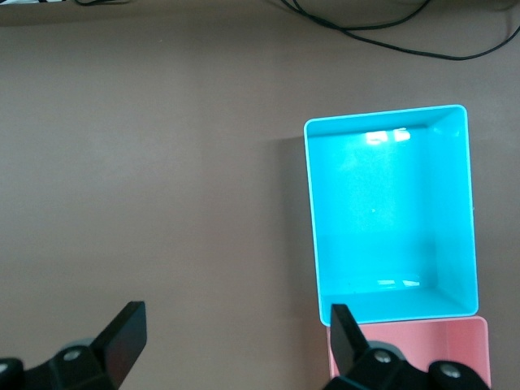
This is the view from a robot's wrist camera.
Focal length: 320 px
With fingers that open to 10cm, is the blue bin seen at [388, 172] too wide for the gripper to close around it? yes
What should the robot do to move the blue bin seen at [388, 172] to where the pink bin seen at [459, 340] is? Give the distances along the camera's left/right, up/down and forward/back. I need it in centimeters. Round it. right by 12, down by 29, back by 2
